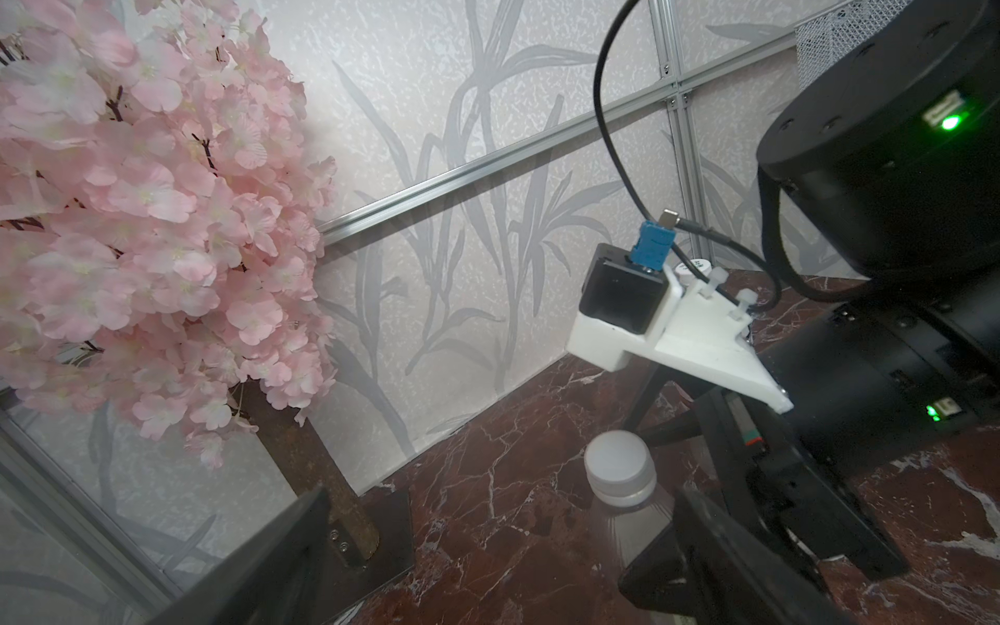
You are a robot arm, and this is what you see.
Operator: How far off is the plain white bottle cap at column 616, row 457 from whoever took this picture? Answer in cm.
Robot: 21.7
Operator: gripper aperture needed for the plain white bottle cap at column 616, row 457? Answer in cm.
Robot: 3.9
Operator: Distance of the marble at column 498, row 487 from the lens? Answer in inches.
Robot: 19.6
